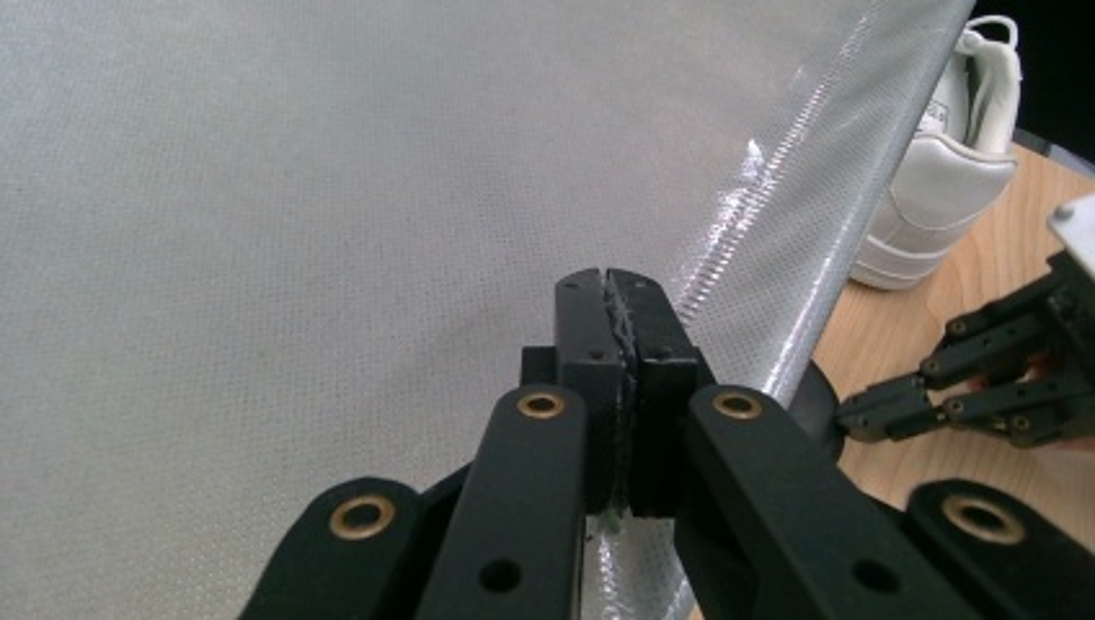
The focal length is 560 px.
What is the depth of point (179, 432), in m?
0.103
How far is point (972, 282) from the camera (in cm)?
37.1
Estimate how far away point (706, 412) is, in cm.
7.1
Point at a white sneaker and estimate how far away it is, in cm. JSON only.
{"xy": [956, 169], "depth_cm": 28.0}
